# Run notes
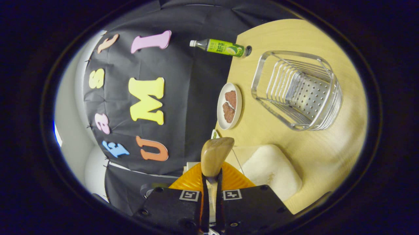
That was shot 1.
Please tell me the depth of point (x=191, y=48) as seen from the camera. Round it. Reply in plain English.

Estimated at 47 centimetres.

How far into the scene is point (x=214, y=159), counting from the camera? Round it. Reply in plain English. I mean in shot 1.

Close to 9 centimetres.

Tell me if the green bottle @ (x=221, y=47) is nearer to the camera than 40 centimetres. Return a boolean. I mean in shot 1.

true

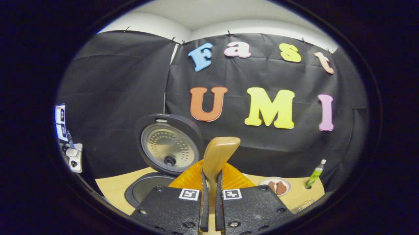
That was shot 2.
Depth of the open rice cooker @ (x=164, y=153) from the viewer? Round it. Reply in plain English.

It's 29 centimetres away.

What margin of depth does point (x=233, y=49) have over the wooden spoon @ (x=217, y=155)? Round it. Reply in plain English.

Looks like 60 centimetres.

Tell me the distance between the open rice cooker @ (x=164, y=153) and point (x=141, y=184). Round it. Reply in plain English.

Roughly 16 centimetres in a straight line.

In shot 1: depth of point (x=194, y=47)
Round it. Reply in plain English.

Somewhere near 47 centimetres.

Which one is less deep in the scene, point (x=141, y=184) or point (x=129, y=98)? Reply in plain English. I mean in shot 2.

Point (x=141, y=184) is closer to the camera.

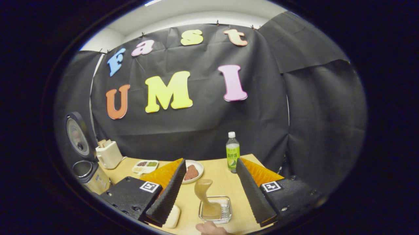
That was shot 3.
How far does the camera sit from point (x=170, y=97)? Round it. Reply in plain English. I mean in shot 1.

Looks like 62 centimetres.

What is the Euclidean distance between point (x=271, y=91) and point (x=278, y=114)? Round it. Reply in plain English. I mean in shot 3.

21 centimetres or so.

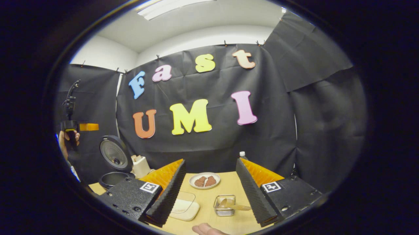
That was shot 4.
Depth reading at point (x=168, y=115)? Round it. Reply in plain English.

Estimated at 89 centimetres.

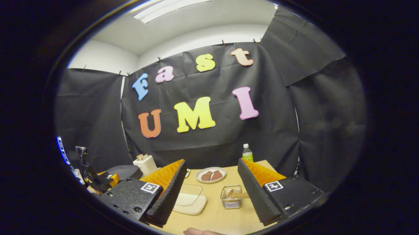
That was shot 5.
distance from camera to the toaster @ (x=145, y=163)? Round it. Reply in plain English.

Close to 62 centimetres.

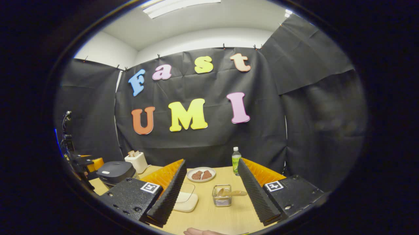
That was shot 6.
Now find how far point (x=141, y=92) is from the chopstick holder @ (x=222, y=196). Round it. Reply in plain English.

roughly 122 centimetres

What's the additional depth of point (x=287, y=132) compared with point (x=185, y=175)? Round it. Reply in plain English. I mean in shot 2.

Around 47 centimetres deeper.

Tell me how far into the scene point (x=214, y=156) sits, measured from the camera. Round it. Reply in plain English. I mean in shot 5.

It's 85 centimetres away.

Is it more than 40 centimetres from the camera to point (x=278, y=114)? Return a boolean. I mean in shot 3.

true

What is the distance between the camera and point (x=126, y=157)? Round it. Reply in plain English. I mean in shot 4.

Approximately 37 centimetres.

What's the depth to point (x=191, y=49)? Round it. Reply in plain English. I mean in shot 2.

84 centimetres, roughly.

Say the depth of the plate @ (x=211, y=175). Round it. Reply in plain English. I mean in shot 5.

About 59 centimetres.

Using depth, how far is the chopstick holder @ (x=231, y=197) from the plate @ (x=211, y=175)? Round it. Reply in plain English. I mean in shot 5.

Roughly 36 centimetres in a straight line.

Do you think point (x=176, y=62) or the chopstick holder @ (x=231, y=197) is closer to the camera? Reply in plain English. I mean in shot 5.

Should be the chopstick holder @ (x=231, y=197).

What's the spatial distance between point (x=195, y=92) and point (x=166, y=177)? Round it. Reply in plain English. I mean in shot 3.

Just about 65 centimetres.

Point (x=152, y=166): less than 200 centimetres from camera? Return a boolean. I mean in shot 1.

true

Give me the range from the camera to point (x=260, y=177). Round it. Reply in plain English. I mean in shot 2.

About 52 centimetres from the camera.

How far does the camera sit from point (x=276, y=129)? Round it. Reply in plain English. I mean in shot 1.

The depth is 20 centimetres.

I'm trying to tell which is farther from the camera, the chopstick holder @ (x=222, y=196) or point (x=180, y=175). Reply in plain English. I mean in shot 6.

The chopstick holder @ (x=222, y=196) is the more distant one.

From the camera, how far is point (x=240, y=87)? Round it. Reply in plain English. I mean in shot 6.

Maybe 90 centimetres.

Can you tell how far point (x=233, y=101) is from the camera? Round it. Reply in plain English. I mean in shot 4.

The camera is 83 centimetres from point (x=233, y=101).

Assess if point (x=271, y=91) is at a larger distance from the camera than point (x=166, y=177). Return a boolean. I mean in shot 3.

true

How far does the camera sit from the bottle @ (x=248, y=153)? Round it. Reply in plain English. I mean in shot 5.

It's roughly 55 centimetres from the lens.

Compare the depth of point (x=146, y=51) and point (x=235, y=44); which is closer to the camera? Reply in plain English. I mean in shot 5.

It's point (x=235, y=44).

